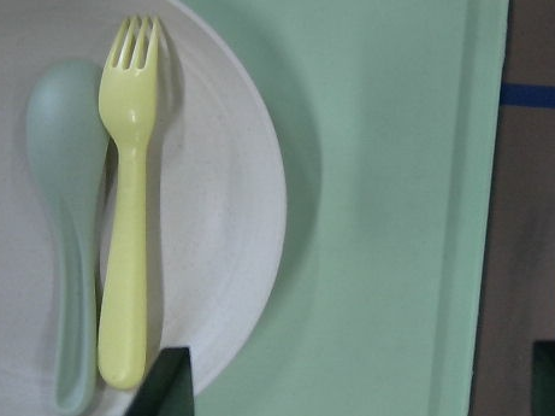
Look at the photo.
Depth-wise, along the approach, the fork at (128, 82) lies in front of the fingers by 76 millimetres.
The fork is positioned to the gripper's left.
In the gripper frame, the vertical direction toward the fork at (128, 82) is up.
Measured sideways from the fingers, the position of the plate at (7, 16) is 144 millimetres left.
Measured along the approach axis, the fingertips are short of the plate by 87 millimetres.
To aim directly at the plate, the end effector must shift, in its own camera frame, up.
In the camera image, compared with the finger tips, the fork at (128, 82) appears higher.
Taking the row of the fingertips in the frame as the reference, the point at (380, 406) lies below it.
